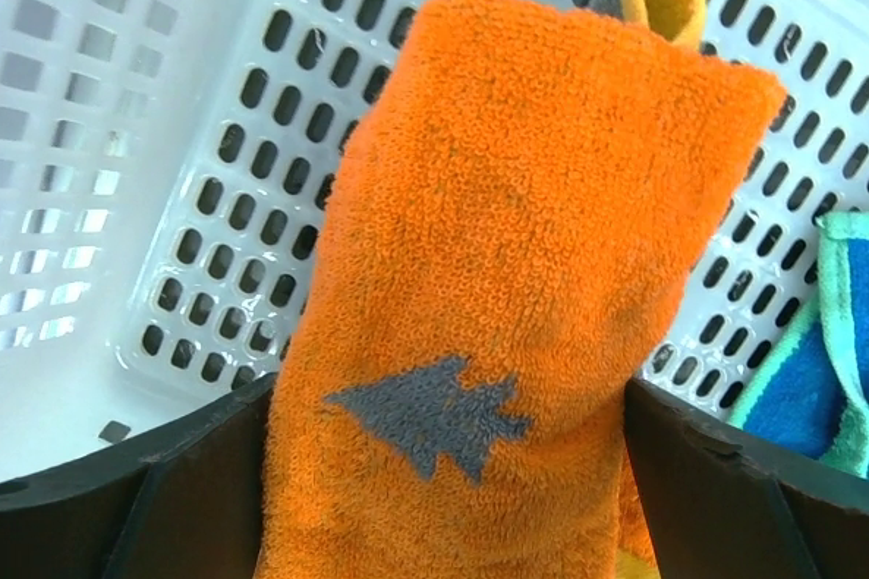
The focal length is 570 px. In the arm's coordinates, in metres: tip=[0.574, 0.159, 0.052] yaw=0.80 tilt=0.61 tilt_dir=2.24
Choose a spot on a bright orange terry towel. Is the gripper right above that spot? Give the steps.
Bright orange terry towel: at (544, 163)
Where the gripper would land: (456, 388)
Gap right in the image ≈ 0.013 m
Gap up in the image ≈ 0.057 m
Image right, in the arm's axes = (cos(yaw), sin(yaw)) = (cos(0.80), sin(0.80)) = (0.697, 0.717)
Image up, in the arm's axes = (-sin(yaw), cos(yaw)) = (-0.717, 0.697)
Move = gap right × image right + gap up × image up = 0.013 × (0.697, 0.717) + 0.057 × (-0.717, 0.697) = (-0.032, 0.049) m
Goal = tip + move = (0.574, 0.159) + (-0.032, 0.049) = (0.542, 0.208) m
Distance to move = √((-0.032)² + 0.049²) = 0.059 m
Lined up (within 0.02 m)? 0.059 ≥ 0.02, so no
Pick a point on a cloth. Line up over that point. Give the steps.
Cloth: at (831, 396)
Where the gripper would land: (456, 388)
Gap right in the image ≈ 0.119 m
Gap up in the image ≈ -0.012 m
Image right, in the arm's axes = (cos(yaw), sin(yaw)) = (cos(0.80), sin(0.80)) = (0.697, 0.717)
Image up, in the arm's axes = (-sin(yaw), cos(yaw)) = (-0.717, 0.697)
Move = gap right × image right + gap up × image up = 0.119 × (0.697, 0.717) + (-0.012) × (-0.717, 0.697) = (0.092, 0.077) m
Goal = tip + move = (0.574, 0.159) + (0.092, 0.077) = (0.666, 0.236) m
Distance to move = √(0.092² + 0.077²) = 0.120 m
Lined up before the move (within 0.02 m)? 0.120 ≥ 0.02, so no
